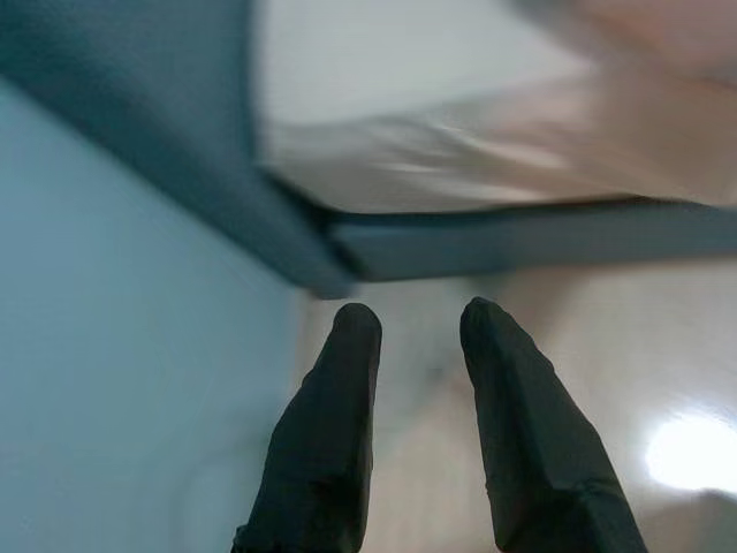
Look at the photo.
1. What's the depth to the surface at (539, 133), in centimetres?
44.5 cm.
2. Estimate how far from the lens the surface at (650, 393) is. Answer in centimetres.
63.0 cm from the camera.
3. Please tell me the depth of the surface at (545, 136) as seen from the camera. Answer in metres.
That's 0.448 m.
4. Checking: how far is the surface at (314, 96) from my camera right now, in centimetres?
Approximately 45.1 cm.
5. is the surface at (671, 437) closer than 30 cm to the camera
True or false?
False
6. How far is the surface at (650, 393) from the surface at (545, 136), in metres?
roughly 0.403 m
